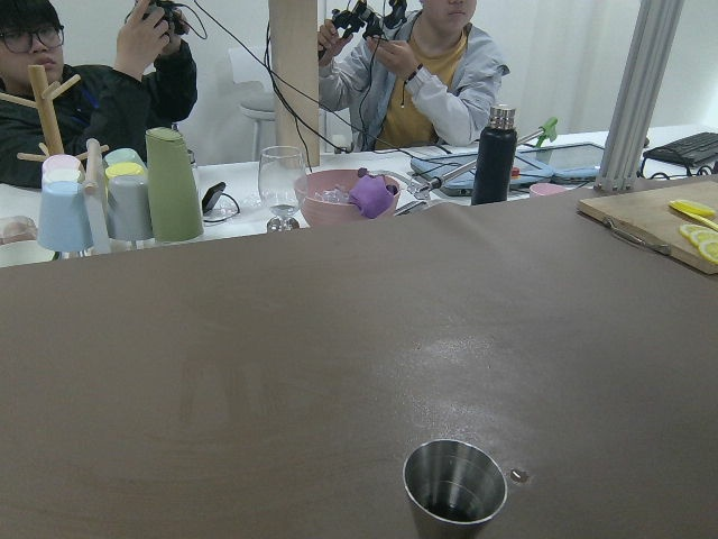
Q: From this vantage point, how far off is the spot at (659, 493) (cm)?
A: approx. 37.4 centimetres
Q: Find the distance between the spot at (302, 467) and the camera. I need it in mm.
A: approx. 386 millimetres
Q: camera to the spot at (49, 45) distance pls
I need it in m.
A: approx. 1.196 metres
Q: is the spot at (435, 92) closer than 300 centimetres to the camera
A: yes
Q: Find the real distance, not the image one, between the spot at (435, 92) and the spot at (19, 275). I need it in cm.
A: approx. 117.5 centimetres
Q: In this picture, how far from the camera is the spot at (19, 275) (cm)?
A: approx. 62.0 centimetres
